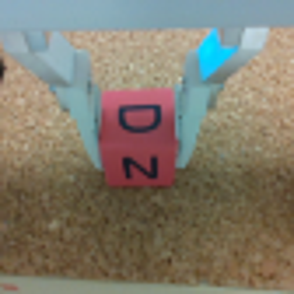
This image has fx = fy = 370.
Okay, and how long is the pink block?
Answer: 1.8 inches
Determine whether the pink block is narrower than 0.64 inches. Reply YES or NO.
Answer: NO
Quick one: depth of the pink block?
Answer: 6.5 inches
